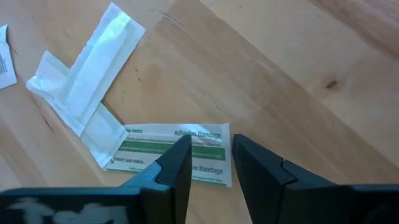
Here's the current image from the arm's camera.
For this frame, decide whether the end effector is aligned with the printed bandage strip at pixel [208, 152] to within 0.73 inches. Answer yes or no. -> Yes
